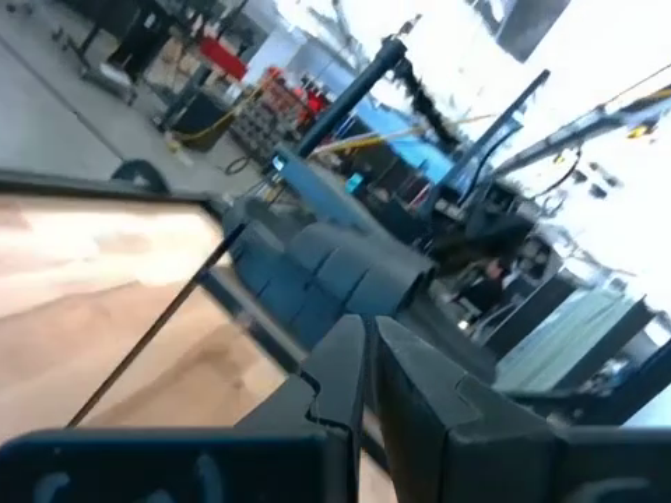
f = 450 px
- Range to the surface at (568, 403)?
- The surface at (568, 403) sits about 734 millimeters away.
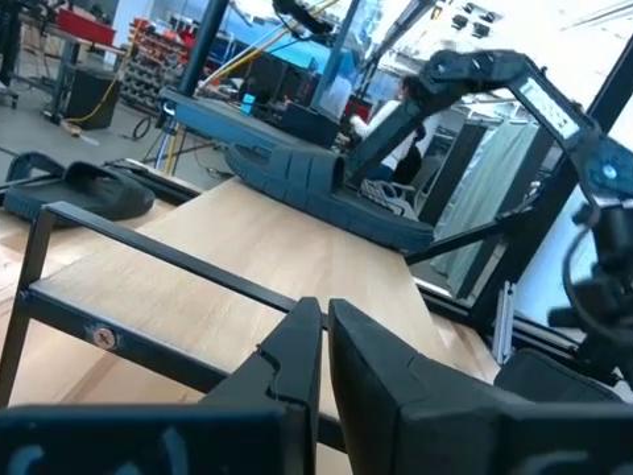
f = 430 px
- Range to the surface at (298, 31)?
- The surface at (298, 31) sits about 1236 millimeters away.
